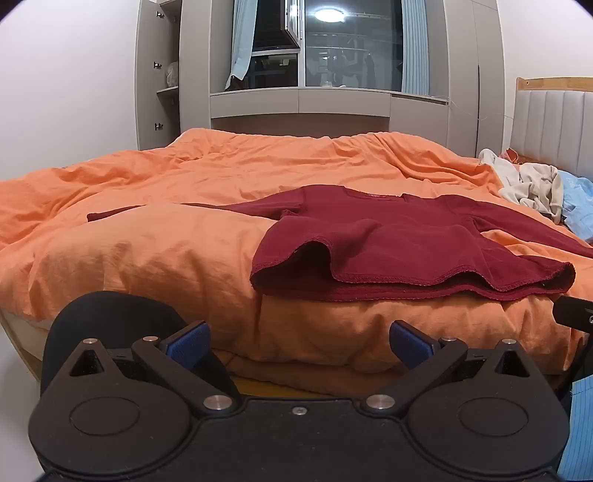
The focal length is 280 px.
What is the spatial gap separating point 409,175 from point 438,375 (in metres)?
1.078

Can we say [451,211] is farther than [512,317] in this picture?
Yes

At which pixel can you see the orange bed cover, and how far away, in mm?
(166, 237), 286 mm

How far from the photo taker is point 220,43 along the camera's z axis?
1787 mm

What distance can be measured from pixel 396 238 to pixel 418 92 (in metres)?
2.442

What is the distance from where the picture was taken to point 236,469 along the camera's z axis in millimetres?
39

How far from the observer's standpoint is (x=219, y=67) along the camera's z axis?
1885mm

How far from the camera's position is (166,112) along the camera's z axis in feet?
6.822

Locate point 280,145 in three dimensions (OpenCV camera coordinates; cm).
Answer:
(-9.6, -52.7, 125.7)

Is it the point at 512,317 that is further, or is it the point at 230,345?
the point at 230,345

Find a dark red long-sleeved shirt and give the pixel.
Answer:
(389, 237)

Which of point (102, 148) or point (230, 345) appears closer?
point (230, 345)

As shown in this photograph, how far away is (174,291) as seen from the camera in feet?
0.868

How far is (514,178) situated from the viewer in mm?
796

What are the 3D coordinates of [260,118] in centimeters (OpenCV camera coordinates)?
(-33.0, -112.2, 204.9)

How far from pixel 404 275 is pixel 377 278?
0.084 ft

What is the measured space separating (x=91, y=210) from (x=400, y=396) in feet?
2.242

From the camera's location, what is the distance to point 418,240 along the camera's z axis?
1.012ft

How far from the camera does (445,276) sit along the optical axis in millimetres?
226
